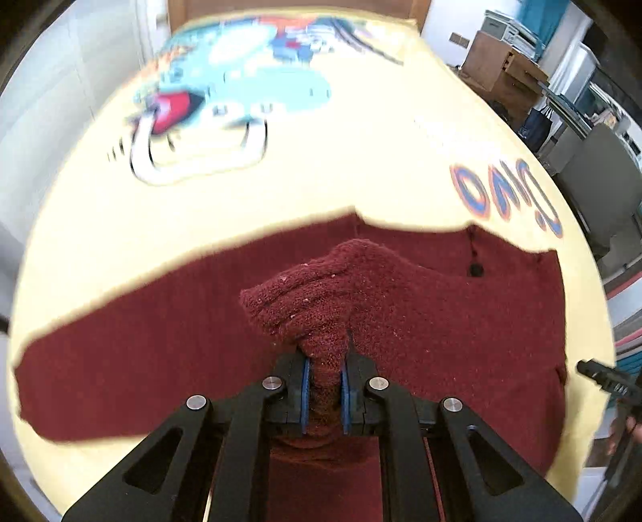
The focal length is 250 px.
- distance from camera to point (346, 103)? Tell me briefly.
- Point (346, 103) is at a depth of 14.4 inches.
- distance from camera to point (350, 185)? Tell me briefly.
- Point (350, 185) is at a depth of 10.5 inches.
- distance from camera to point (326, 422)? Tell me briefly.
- Point (326, 422) is at a depth of 3.6 inches.
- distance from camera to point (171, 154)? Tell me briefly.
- Point (171, 154) is at a depth of 10.5 inches.
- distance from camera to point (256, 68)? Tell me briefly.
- Point (256, 68) is at a depth of 17.0 inches.
